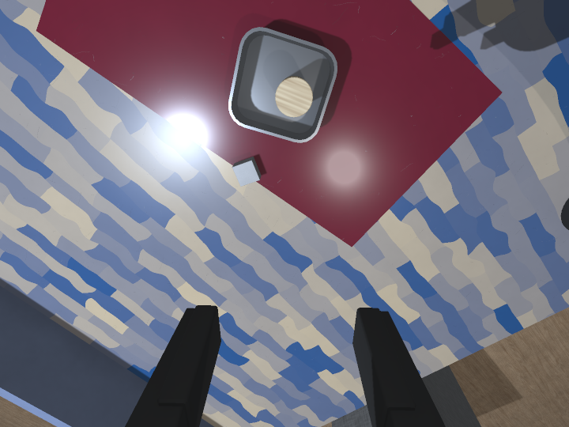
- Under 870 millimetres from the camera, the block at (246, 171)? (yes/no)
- Yes
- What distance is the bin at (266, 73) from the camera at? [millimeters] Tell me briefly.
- About 404 millimetres from the camera.
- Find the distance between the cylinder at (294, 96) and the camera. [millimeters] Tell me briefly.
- Close to 340 millimetres.
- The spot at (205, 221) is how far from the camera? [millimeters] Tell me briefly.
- Looks like 503 millimetres.
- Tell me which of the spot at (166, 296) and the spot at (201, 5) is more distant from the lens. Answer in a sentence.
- The spot at (166, 296) is more distant.
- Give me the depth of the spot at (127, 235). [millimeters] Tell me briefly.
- 517 millimetres.
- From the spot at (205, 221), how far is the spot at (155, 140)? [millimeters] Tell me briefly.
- Estimated: 146 millimetres.
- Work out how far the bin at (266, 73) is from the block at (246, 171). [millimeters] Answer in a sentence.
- That's roughly 134 millimetres.
